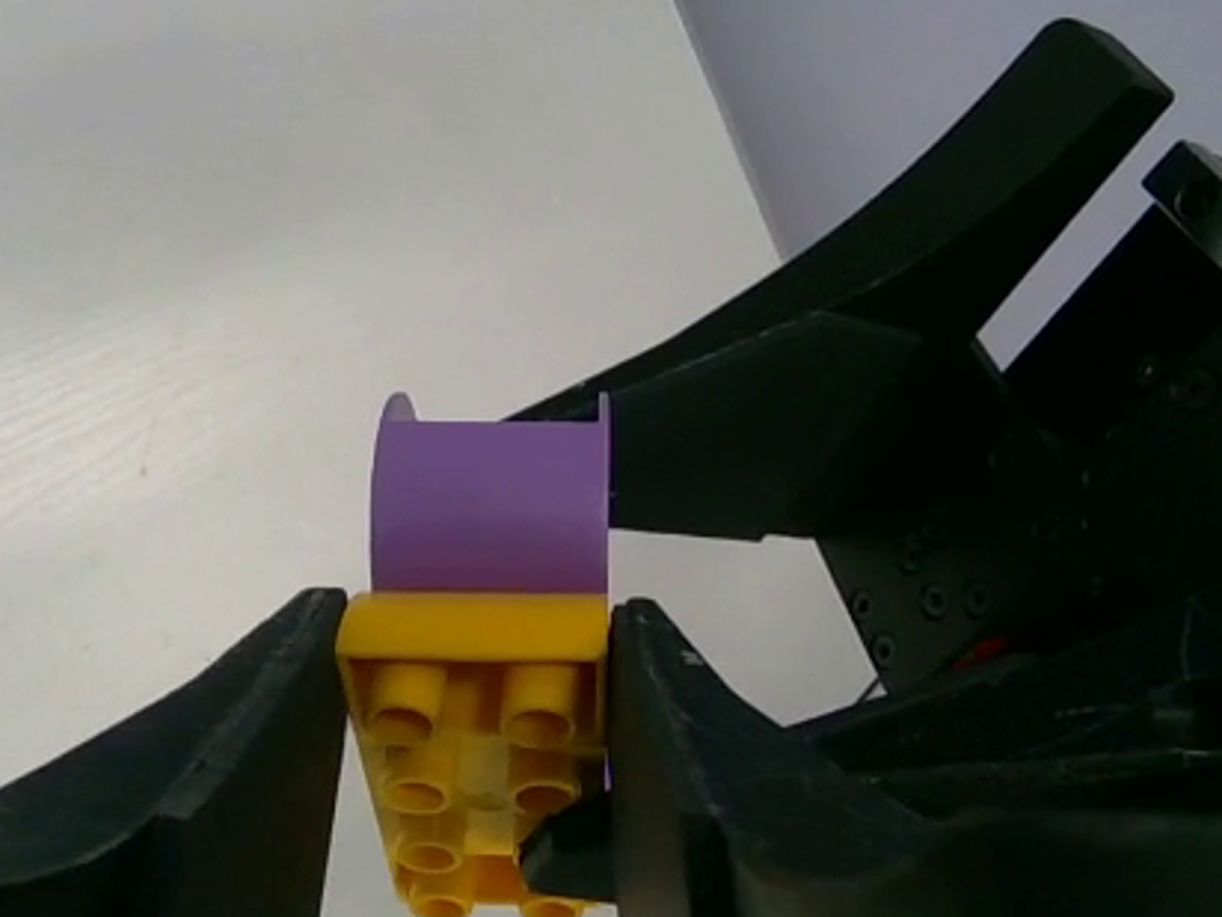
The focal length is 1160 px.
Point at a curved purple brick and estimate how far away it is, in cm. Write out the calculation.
Location: (481, 505)
Edge pixels: (371, 492), (605, 499)
Apparent span = sqrt((605 - 371)^2 + (499 - 492)^2) = 234 px
Actual span: about 3.0 cm
Depth = focal length * actual span / apparent span = 1160 * 3.0 / 234 = 14.9 cm
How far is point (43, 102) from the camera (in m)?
0.391
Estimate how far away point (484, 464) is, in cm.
15.1
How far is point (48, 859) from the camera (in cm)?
6.6
